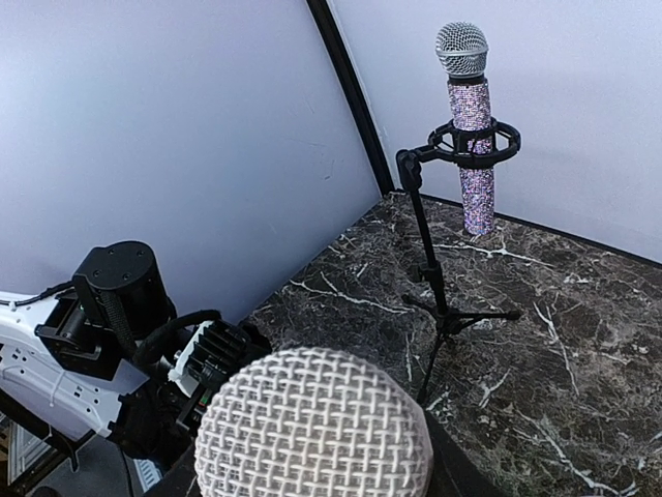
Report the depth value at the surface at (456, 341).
~49.6 centimeters

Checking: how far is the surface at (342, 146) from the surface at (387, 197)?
~16.8 centimeters

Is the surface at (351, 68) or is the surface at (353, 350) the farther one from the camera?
the surface at (351, 68)

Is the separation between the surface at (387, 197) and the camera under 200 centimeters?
yes

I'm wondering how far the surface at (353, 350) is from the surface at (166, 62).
~59.4 centimeters

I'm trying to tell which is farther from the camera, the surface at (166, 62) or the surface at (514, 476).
the surface at (166, 62)

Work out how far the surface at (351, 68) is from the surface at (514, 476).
~81.0 centimeters

